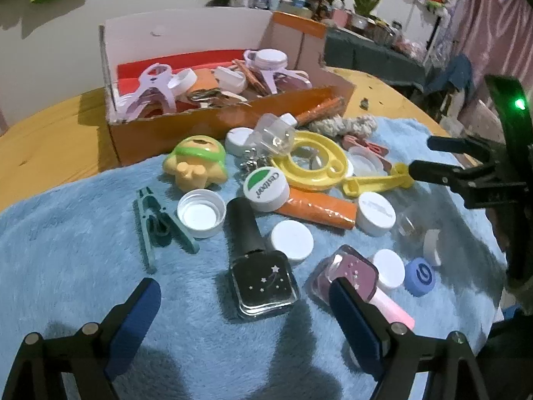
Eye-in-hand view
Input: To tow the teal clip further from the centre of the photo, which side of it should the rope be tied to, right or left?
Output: left
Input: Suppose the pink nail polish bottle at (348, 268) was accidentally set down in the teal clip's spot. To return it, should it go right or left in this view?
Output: right
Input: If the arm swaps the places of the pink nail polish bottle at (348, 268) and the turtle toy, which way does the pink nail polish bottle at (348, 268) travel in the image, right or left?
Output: left
